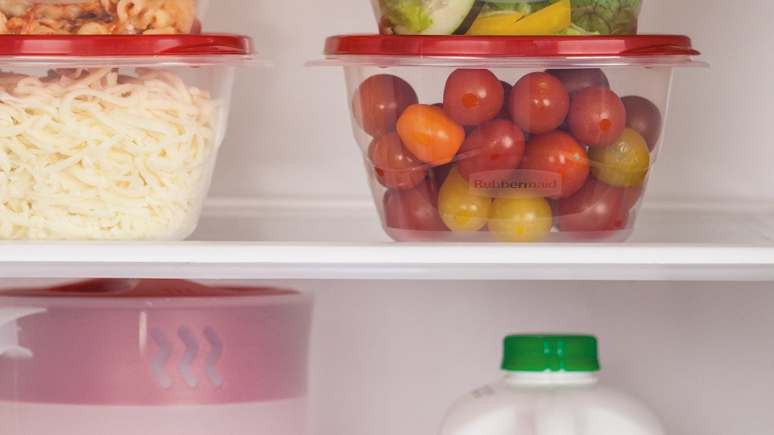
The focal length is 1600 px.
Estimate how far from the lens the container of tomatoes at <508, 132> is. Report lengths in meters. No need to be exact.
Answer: 0.68
